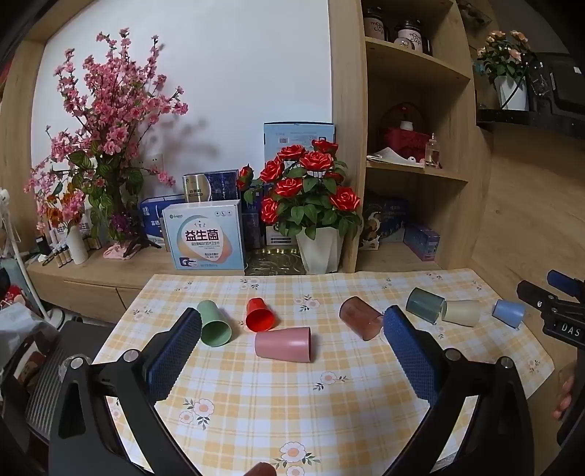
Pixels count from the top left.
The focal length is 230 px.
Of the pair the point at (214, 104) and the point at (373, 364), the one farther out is the point at (214, 104).
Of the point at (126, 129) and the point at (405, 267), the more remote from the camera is the point at (405, 267).
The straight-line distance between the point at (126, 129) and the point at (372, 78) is 92 centimetres.
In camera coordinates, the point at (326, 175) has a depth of 54 centimetres.
